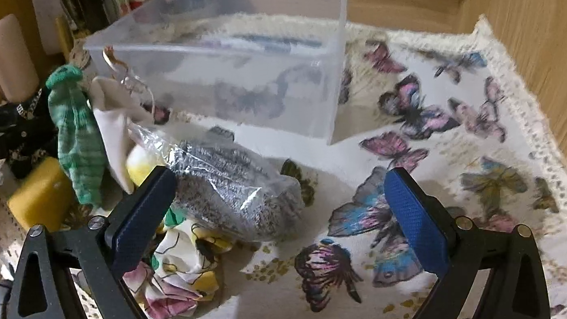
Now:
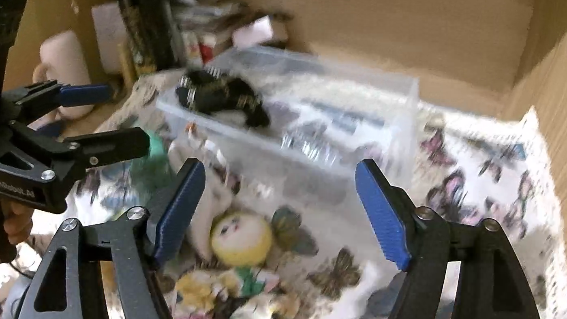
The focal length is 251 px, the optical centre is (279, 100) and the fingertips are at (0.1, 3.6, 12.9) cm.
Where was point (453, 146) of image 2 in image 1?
[400, 54]
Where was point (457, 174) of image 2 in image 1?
[410, 79]
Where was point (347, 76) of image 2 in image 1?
[277, 6]
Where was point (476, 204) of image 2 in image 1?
[438, 105]
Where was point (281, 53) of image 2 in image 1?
out of view
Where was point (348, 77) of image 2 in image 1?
[280, 10]
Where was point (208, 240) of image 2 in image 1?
[124, 166]
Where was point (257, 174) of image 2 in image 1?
[187, 103]
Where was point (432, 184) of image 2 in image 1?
[383, 89]
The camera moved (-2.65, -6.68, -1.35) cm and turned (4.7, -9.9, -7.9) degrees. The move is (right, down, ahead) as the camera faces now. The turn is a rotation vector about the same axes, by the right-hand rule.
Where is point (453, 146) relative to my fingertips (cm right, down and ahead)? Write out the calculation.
Same point in image 1: (400, 54)
Lens distortion: too large to triangulate
Estimated depth ≈ 25.5 cm
Right of the camera ≈ 21.8 cm
Down from the camera ≈ 5.8 cm
From the fingertips = (right, down, depth) - fingertips = (21.8, 5.8, 25.5) - (0.1, 3.6, 12.9) = (21.7, 2.2, 12.6) cm
Would closing now pinch that exact spot? no
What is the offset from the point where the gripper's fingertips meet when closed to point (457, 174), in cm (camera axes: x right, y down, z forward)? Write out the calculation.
Same point in image 1: (410, 79)
Lens distortion: too large to triangulate
Estimated depth ≈ 22.5 cm
Right of the camera ≈ 20.3 cm
Down from the camera ≈ 8.5 cm
From the fingertips = (right, down, depth) - fingertips = (20.3, 8.5, 22.5) - (0.1, 3.6, 12.9) = (20.2, 4.9, 9.6) cm
Would closing now pinch that exact spot? no
